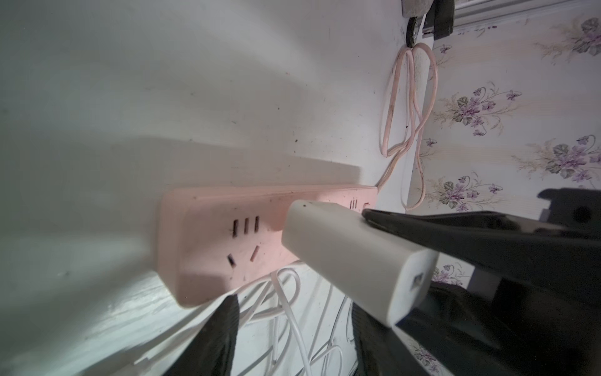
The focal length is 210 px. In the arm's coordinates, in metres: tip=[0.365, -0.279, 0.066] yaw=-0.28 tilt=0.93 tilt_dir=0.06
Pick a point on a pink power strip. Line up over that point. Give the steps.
Pink power strip: at (220, 225)
Going straight down, the gripper lands at: (256, 280)
Error right in the picture ≈ -0.019 m
Error up in the picture ≈ 0.035 m
Picture right, in the arm's axes = (cos(yaw), sin(yaw)) = (cos(-0.28), sin(-0.28)) = (0.961, -0.276)
Picture up, in the arm's axes = (-sin(yaw), cos(yaw)) = (0.276, 0.961)
Move = error right · picture right + error up · picture up = -0.019 · (0.961, -0.276) + 0.035 · (0.276, 0.961) = (-0.009, 0.039) m
New position = tip + move = (0.365, -0.279) + (-0.009, 0.039) = (0.356, -0.240) m
Length of the move = √((-0.009)² + 0.039²) = 0.040 m
Lined up already (within 0.02 m)? 0.040 ≥ 0.02, so no
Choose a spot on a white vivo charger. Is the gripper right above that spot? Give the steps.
White vivo charger: at (380, 268)
Going straight down, the gripper lands at: (256, 280)
Error right in the picture ≈ 0.005 m
Error up in the picture ≈ 0.027 m
Picture right, in the arm's axes = (cos(yaw), sin(yaw)) = (cos(-0.28), sin(-0.28)) = (0.961, -0.276)
Picture up, in the arm's axes = (-sin(yaw), cos(yaw)) = (0.276, 0.961)
Move = error right · picture right + error up · picture up = 0.005 · (0.961, -0.276) + 0.027 · (0.276, 0.961) = (0.012, 0.025) m
New position = tip + move = (0.365, -0.279) + (0.012, 0.025) = (0.377, -0.254) m
Length of the move = √(0.012² + 0.025²) = 0.028 m
Lined up (within 0.02 m)? 0.028 ≥ 0.02, so no
